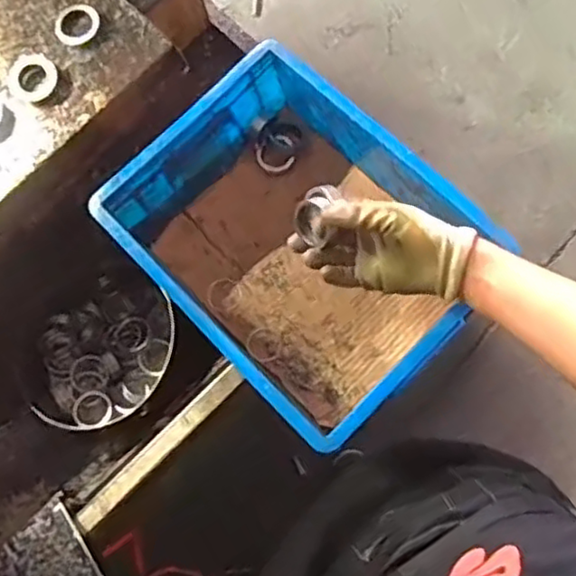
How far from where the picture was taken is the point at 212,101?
2.294 ft

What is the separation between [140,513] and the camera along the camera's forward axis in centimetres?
155.6

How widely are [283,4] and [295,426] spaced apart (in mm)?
1263

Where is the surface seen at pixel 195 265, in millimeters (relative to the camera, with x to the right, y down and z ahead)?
(-102, -27, 772)

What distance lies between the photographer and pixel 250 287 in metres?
0.763

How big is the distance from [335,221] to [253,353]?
222mm

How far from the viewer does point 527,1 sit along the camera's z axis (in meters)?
1.588

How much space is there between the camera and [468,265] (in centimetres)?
55.9

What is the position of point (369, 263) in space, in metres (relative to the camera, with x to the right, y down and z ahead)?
(0.074, -0.023, 0.610)

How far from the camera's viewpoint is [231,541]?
1.613m

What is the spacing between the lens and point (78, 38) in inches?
27.98

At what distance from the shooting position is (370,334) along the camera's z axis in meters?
0.735

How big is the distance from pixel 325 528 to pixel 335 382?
0.472 ft

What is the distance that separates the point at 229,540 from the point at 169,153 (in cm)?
115.9

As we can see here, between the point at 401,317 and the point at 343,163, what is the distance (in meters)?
0.197

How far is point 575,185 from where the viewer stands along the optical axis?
1519 mm

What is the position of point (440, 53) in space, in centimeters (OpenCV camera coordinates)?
(36.3, -55.5, 157.4)
